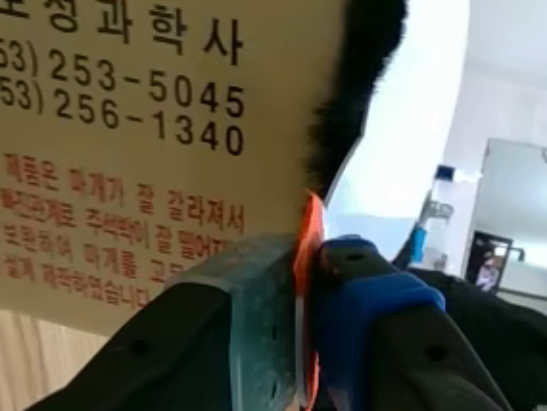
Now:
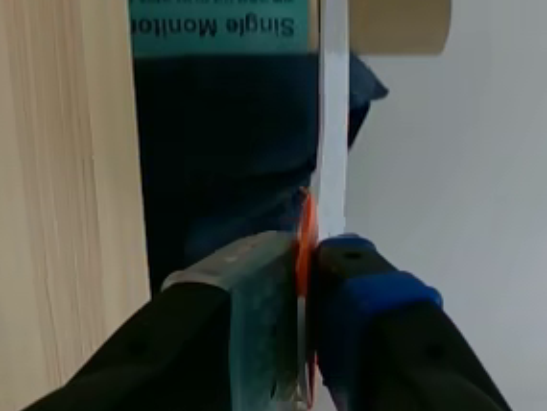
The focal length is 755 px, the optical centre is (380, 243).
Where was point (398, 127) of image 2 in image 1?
out of view
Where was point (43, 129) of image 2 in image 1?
out of view
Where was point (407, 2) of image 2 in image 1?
out of view
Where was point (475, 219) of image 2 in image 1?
out of view
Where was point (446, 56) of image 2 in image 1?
out of view
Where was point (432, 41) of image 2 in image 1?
out of view
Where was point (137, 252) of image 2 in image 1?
out of view
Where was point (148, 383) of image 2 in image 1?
on the gripper
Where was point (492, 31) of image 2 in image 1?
out of view
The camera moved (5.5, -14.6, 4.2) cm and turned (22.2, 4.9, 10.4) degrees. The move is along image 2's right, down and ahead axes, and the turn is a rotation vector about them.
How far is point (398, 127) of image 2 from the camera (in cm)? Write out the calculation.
In image 1: out of view, so can't triangulate
Depth by eye ≈ 135.0 cm
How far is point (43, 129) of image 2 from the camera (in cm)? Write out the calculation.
In image 1: out of view, so can't triangulate
Depth by eye ≈ 35.8 cm
